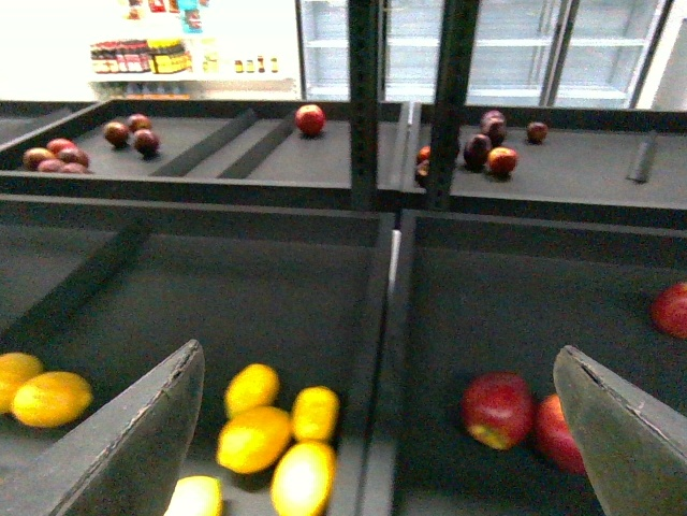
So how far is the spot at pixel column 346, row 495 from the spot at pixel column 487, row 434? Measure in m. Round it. About 0.18 meters
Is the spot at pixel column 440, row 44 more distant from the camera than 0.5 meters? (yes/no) Yes
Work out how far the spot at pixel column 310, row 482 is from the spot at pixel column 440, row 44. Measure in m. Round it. About 0.67 meters
